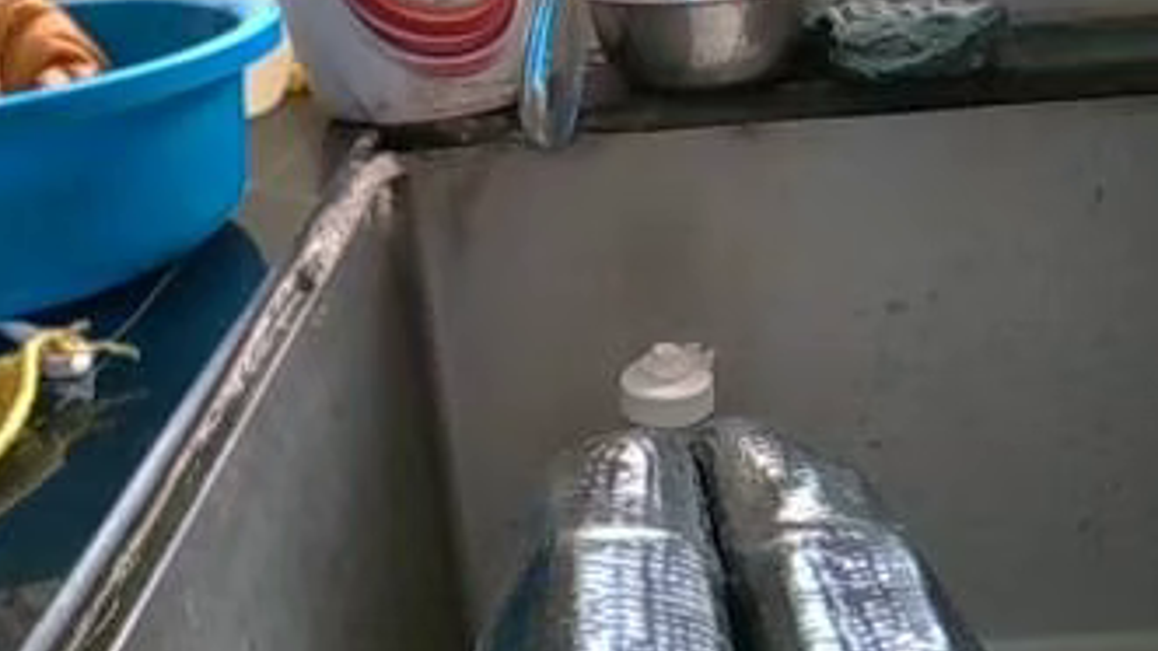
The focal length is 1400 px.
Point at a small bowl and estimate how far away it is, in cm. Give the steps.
Location: (718, 22)
Opposite edges: (599, 33), (805, 15)
Span in the image = √((805 - 599)² + (33 - 15)²) = 207 px
True span ≈ 6.7 cm
Distance from the camera = focal length × true span / span in the image = 1400 × 6.7 / 207 = 45.3 cm
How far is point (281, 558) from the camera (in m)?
0.30
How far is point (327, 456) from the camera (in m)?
0.35
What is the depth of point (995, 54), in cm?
45.1
